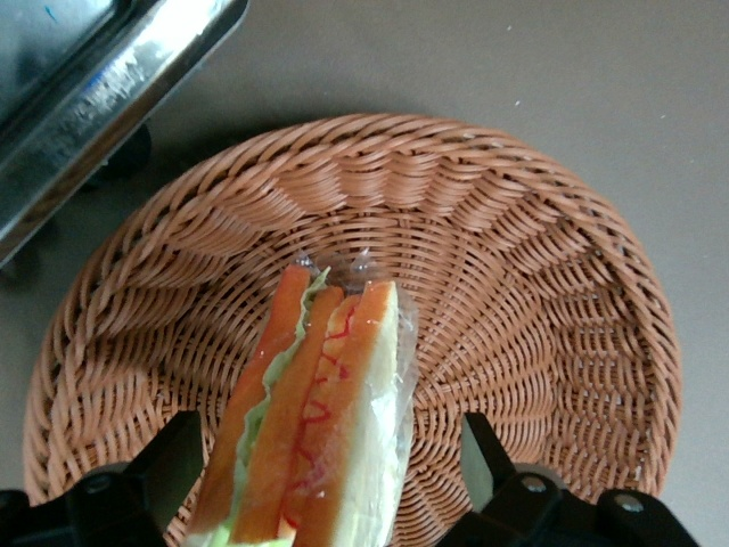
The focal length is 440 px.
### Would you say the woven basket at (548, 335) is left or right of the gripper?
right

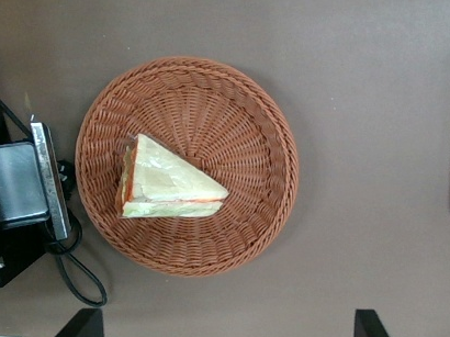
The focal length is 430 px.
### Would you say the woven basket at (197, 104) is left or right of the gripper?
left

